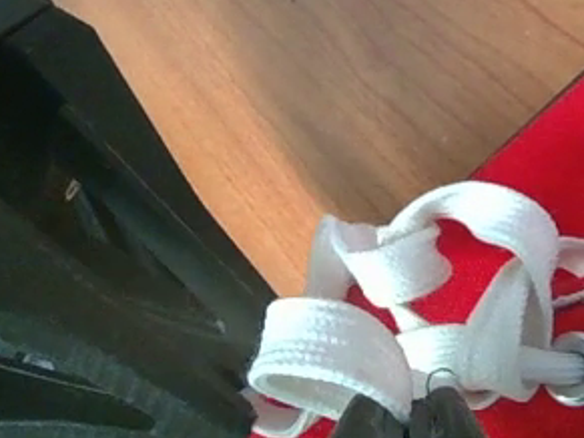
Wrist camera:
The spot at pixel (151, 286) and the spot at pixel (23, 330): which of them is farther from the lens?
=> the spot at pixel (151, 286)
What is the distance between the camera and the spot at pixel (436, 133)? Round it.
=> 8 in
I want to know how far the spot at pixel (241, 15) is from the camera. Round it.
=> 10 in
Quick one: depth of the spot at pixel (41, 117)? Round it.
=> 6 in
